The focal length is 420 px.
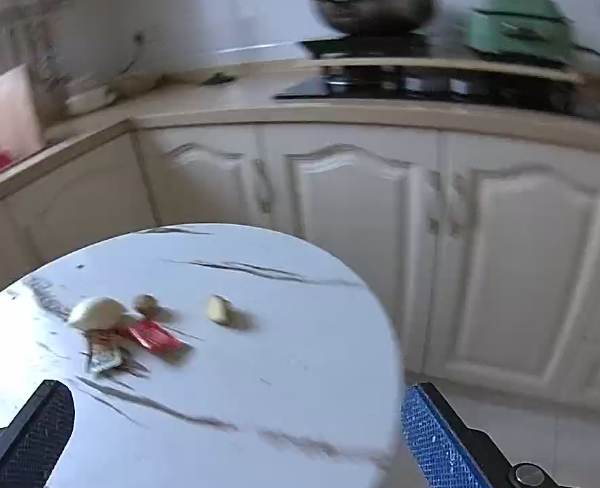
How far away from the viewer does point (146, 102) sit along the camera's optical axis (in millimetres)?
1251

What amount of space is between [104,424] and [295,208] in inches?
29.70

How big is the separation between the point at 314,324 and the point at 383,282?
0.634 metres

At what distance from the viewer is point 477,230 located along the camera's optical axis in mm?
842

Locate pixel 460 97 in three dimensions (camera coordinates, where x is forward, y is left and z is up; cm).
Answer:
(80.5, -34.5, 30.7)

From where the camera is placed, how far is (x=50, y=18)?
1.238m

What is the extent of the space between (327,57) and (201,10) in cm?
79.8

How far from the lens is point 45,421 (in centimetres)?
8.2

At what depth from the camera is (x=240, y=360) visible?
1.242ft

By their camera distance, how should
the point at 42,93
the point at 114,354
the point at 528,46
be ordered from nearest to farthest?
the point at 114,354 → the point at 528,46 → the point at 42,93

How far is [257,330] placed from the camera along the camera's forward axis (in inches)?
16.34

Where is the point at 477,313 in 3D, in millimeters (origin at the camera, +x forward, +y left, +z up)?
(944, -431, -158)

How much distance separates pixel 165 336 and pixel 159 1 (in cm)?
154.0

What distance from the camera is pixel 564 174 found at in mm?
695

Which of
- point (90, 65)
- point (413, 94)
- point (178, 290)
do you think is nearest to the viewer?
point (178, 290)

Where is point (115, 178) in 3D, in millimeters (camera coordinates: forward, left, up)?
(1066, 500, 185)

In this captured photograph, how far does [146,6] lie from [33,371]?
1595 millimetres

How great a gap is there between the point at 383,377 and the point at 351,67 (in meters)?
0.877

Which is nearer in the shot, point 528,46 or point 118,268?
point 118,268

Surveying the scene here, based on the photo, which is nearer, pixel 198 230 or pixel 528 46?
pixel 198 230

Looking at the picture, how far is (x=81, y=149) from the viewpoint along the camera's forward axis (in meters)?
0.945

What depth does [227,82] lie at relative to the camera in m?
1.301

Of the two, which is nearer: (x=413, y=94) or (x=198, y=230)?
(x=198, y=230)
